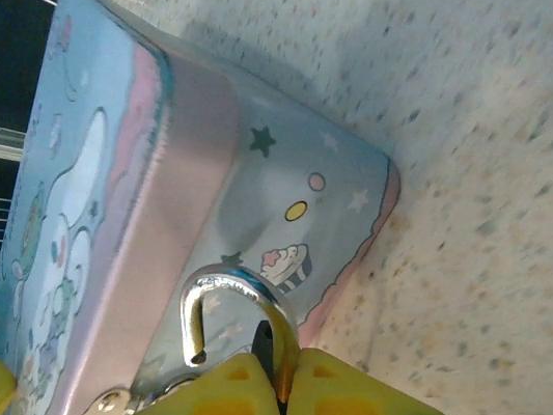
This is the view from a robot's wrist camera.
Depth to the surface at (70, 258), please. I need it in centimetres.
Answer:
approximately 10.0 cm
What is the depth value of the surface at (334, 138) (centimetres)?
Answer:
approximately 10.4 cm
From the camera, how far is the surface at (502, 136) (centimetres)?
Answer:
approximately 9.8 cm
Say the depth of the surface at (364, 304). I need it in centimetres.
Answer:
approximately 12.1 cm
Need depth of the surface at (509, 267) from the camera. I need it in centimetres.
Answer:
approximately 9.2 cm
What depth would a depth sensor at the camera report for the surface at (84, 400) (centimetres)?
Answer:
approximately 9.0 cm
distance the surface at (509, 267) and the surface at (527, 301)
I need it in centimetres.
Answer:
approximately 0.8 cm
